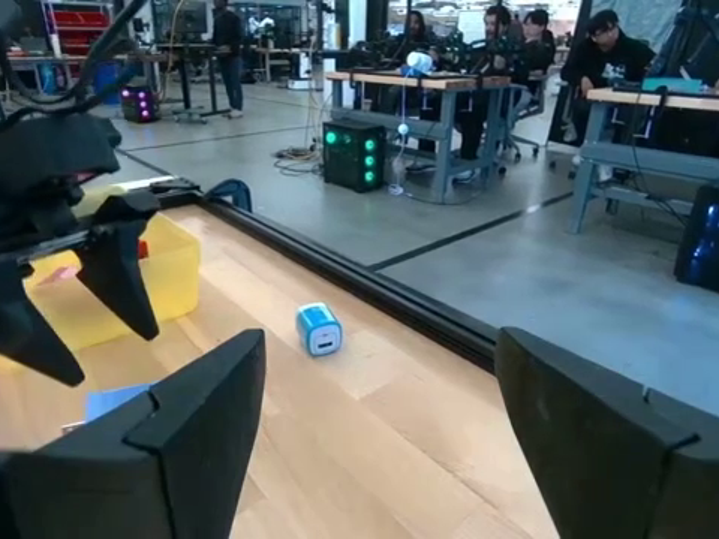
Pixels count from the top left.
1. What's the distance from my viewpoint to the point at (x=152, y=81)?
The camera's distance to the point at (x=152, y=81) comes out to 5.06 metres.
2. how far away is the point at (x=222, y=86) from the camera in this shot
The picture puts the point at (x=222, y=86) at a depth of 5.52 metres.
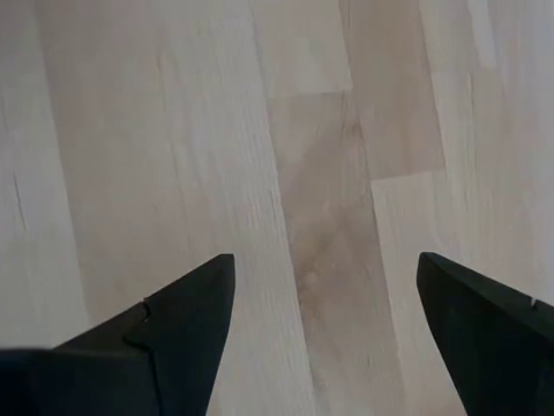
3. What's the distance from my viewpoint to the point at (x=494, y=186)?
The camera's distance to the point at (x=494, y=186) comes out to 0.21 metres.
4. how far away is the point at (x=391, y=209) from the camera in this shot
The picture puts the point at (x=391, y=209) at a depth of 0.19 metres.
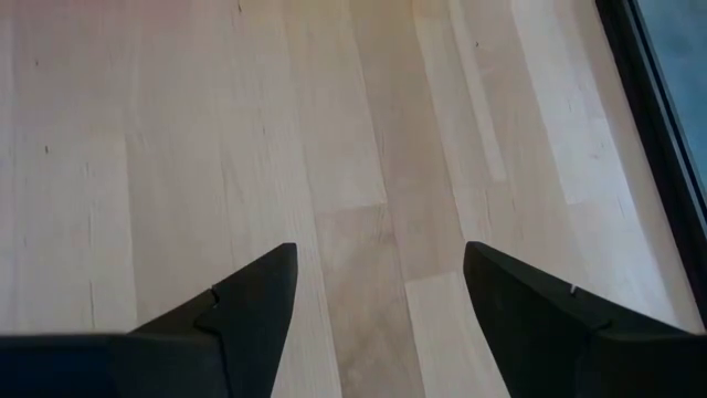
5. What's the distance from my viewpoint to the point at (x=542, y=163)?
The camera's distance to the point at (x=542, y=163) comes out to 0.26 metres.
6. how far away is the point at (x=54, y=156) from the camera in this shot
The picture puts the point at (x=54, y=156) at a depth of 0.18 metres.
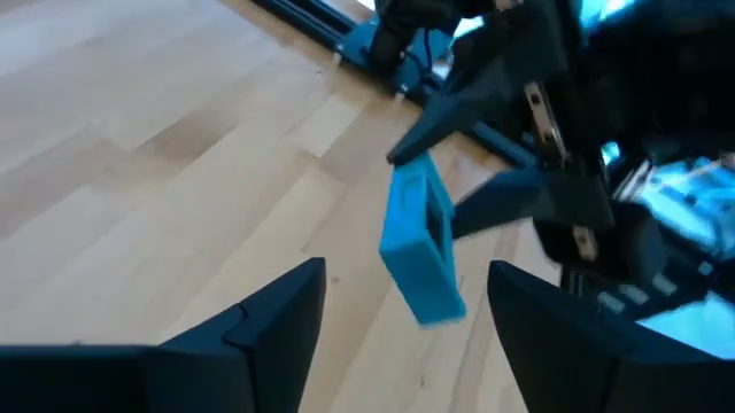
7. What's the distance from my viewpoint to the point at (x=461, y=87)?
The camera's distance to the point at (x=461, y=87) comes out to 0.17 metres.
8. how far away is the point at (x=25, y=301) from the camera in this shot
The picture puts the point at (x=25, y=301) at a depth of 0.26 metres.
